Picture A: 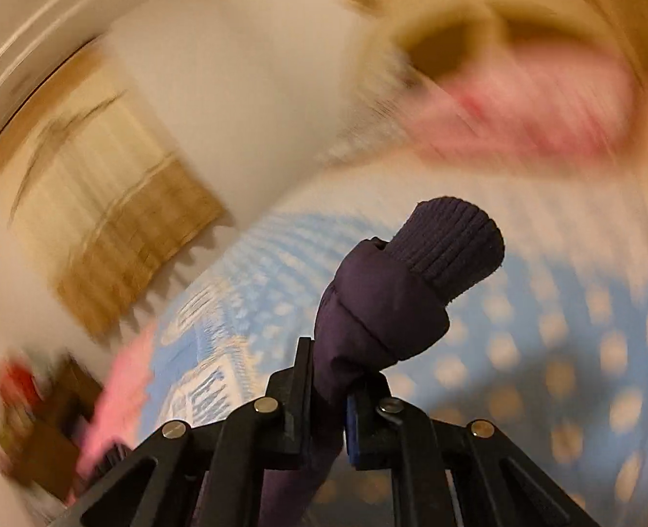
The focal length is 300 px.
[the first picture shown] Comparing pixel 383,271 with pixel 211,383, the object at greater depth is pixel 211,383.
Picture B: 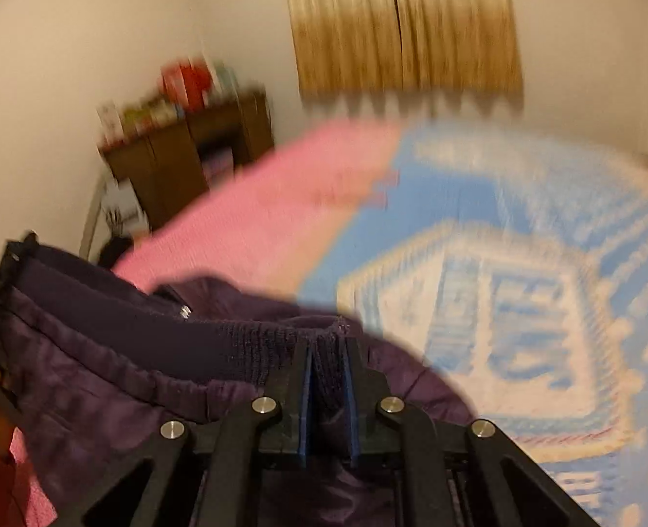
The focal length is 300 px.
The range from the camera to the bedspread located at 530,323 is 10.7 in.
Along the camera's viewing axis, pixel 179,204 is 58.7 in out.
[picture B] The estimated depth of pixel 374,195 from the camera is 21.6 in.
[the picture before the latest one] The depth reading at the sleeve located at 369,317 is 3.1 in.
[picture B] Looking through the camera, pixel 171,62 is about 63.9 in away.
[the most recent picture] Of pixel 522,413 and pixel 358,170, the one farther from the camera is pixel 358,170.
